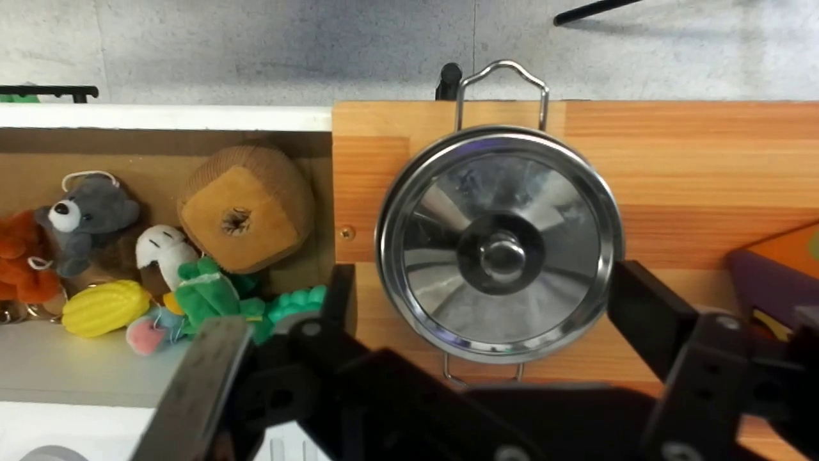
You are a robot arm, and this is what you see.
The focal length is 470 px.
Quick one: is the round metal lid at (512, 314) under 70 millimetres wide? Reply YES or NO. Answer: NO
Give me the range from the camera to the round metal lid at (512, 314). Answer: Its depth is about 8.3 inches.
